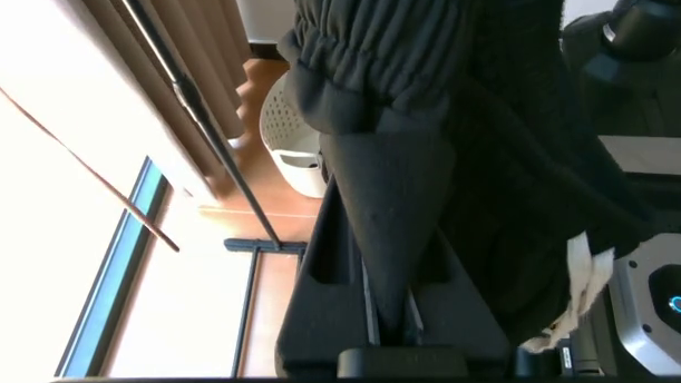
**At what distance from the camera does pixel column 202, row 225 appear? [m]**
I'd estimate 1.34 metres.

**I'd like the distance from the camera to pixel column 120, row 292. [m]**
About 1.21 metres.

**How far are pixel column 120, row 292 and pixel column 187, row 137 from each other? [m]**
0.57 metres

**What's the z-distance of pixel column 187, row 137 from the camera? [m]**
Roughly 1.21 metres.

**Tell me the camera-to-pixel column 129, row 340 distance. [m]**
Depth: 1.17 metres.

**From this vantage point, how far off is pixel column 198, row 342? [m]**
Estimated at 1.15 metres.

